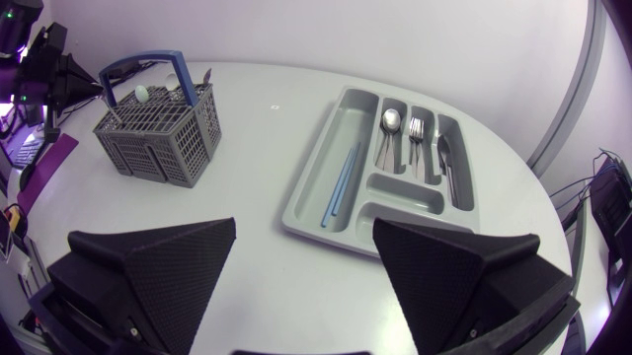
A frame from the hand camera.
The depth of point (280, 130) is 17.8 inches.
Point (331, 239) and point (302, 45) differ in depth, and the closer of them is point (331, 239).
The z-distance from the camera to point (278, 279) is 9.9 inches.
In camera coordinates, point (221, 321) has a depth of 8.1 inches.
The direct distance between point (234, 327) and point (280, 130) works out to 14.3 inches.
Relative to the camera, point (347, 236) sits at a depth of 10.3 inches.
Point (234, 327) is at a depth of 8.0 inches.
